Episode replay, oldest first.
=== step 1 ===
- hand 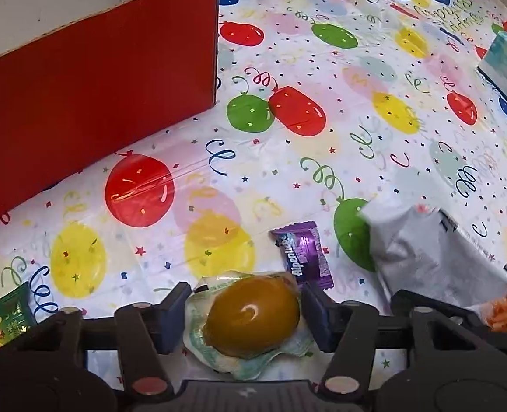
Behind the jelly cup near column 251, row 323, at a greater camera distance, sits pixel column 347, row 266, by 6.2cm.
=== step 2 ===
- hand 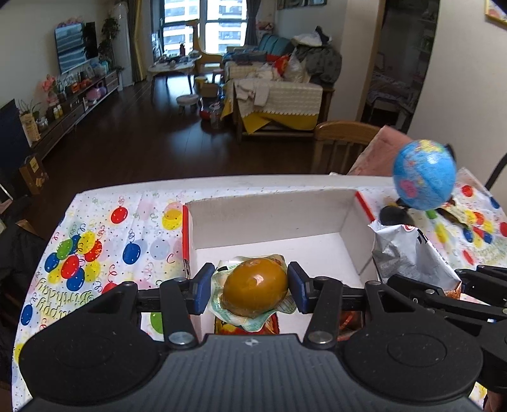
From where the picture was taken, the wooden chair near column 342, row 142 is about 82.8cm away.
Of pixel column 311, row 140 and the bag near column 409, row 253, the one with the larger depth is pixel column 311, row 140.
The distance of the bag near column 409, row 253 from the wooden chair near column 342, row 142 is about 77.2cm.
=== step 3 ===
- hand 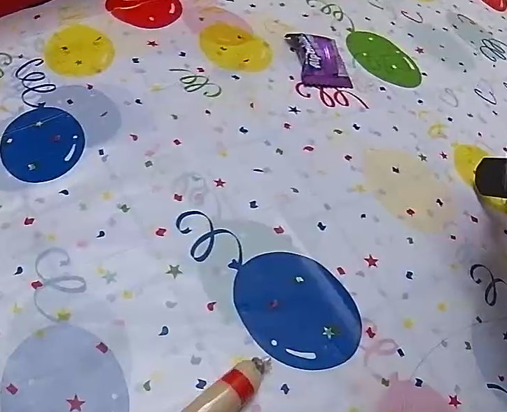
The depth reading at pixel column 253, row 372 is 17.3cm.
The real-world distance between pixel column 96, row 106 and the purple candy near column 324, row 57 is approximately 12.5cm.
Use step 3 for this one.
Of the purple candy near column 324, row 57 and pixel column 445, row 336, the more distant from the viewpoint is the purple candy near column 324, row 57.
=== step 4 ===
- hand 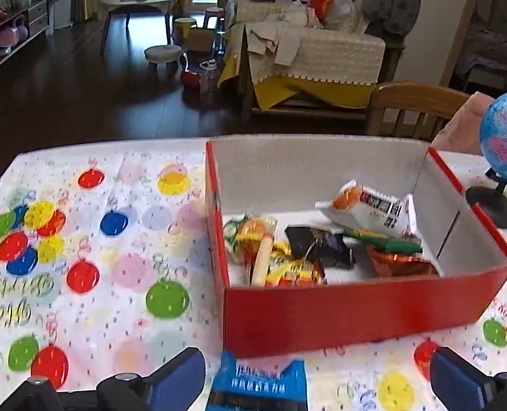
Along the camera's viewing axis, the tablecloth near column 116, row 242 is 46.0cm out.
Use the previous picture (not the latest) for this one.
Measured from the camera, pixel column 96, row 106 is 23.9cm away.
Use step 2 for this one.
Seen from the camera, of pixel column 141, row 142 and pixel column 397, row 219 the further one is pixel column 141, row 142.
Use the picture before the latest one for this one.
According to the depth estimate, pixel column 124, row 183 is 21.4cm from the camera.
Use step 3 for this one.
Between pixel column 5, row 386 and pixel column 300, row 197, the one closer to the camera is pixel column 5, row 386.
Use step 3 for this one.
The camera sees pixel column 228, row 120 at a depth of 24.6cm.
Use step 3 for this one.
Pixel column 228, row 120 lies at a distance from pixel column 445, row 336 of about 13.6cm.
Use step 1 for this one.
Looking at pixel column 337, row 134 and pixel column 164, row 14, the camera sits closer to pixel column 164, row 14.
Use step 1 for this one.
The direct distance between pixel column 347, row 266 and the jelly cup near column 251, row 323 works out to 8.4cm.
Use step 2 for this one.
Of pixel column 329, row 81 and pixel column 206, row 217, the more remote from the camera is pixel column 329, row 81.
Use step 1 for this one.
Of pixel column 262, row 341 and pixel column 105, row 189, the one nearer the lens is pixel column 262, row 341.
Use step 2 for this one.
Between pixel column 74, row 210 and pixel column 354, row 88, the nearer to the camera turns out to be pixel column 74, row 210.
